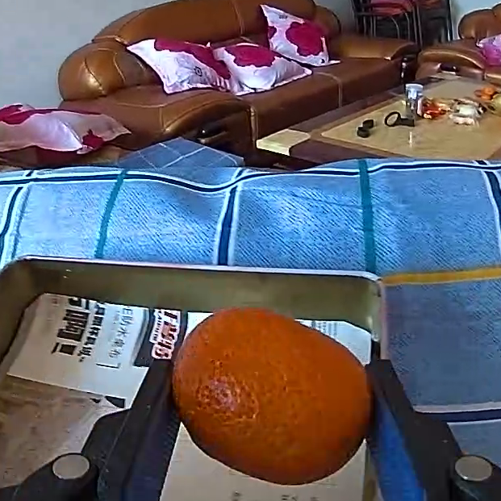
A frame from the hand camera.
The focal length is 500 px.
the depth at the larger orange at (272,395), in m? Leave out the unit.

0.096

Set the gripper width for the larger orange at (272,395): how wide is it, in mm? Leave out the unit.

44

